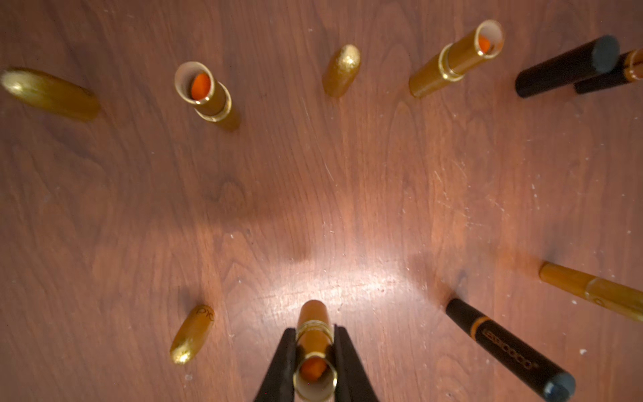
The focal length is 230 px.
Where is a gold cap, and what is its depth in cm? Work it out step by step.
Location: (340, 70)
Opposite edges: (329, 63), (354, 78)
Size in pixels = √((354 - 329)² + (78 - 63)²) = 29 px
Physical size ≈ 1.8 cm
Distance from the camera = focal length × physical size / size in pixels = 230 × 1.8 / 29 = 14.3 cm
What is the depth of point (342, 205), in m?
0.174
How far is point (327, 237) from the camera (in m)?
0.176
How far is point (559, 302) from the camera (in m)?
0.216
